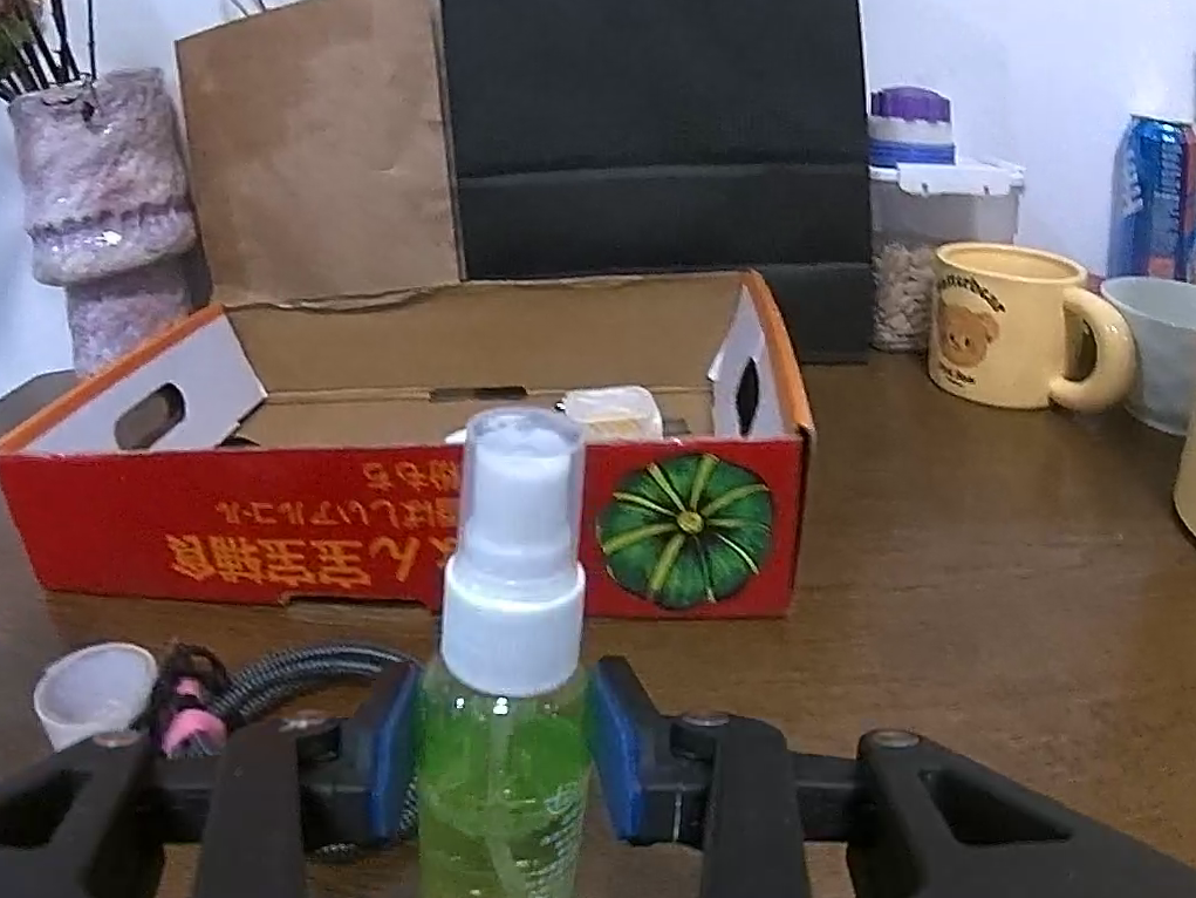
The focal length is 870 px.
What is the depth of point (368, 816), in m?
0.093
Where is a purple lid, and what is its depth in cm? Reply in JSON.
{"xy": [902, 101], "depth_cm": 45.9}
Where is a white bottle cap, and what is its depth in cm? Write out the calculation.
Position in the image: (512, 578)
Opposite edges: (506, 695), (529, 408)
Apparent size = sqrt((529 - 506)^2 + (695 - 408)^2) = 288 px
True size: about 4.1 cm
Depth = focal length * true size / apparent size = 870 * 4.1 / 288 = 12.4 cm
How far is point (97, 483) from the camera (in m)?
0.319
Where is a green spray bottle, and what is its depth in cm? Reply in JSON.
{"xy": [505, 763], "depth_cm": 12.2}
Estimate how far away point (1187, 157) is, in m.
0.462
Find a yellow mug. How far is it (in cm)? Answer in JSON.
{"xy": [1006, 303], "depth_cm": 40.9}
